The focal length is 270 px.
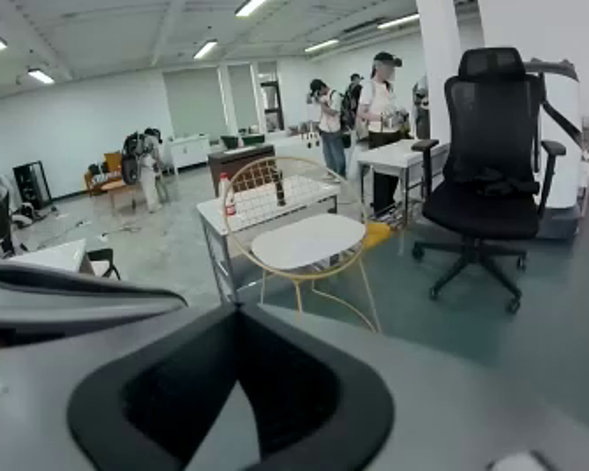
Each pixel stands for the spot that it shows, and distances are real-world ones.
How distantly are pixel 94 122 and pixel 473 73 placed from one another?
561.6 cm

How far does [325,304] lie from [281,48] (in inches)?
199.70

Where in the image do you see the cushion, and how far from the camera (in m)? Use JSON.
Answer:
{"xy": [305, 244], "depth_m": 0.934}

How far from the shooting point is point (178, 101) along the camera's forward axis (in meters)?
4.324

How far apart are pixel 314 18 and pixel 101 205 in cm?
526.8

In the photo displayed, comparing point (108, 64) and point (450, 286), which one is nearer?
point (450, 286)

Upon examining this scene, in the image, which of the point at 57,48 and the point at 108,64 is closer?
the point at 57,48

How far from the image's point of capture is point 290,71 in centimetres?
460.2

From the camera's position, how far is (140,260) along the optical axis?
2.324 m

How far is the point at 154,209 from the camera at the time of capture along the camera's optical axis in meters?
3.518

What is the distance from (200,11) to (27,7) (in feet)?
7.560

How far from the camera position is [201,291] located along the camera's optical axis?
190.5 centimetres

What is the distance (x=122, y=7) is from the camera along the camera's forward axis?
2025 mm

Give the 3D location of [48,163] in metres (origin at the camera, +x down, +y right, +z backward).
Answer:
(-1.167, -4.694, -3.645)

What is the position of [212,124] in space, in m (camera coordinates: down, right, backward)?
(-2.166, -1.586, -4.726)

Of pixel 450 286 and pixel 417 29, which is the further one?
pixel 417 29

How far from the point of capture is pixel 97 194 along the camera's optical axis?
443.5 cm

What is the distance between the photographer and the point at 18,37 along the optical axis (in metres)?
1.582
